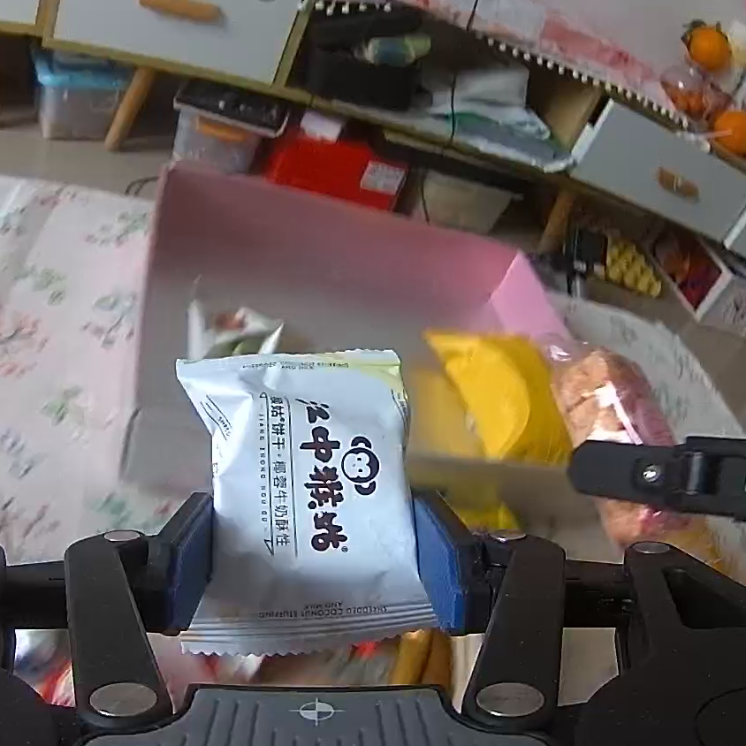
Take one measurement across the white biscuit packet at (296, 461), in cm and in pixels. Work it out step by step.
True size ≈ 6.6 cm
Edge pixels: (290, 355), (309, 650)
Apparent size = √((309 − 290)² + (650 − 355)²) = 296 px
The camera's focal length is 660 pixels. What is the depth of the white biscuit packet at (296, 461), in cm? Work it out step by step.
Depth = focal length × true size / apparent size = 660 × 6.6 / 296 = 14.7 cm
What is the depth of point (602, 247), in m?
1.10
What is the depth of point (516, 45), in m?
0.95
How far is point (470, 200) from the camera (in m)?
1.18
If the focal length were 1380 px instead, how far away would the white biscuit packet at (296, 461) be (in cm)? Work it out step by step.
Depth = focal length × true size / apparent size = 1380 × 6.6 / 296 = 30.8 cm
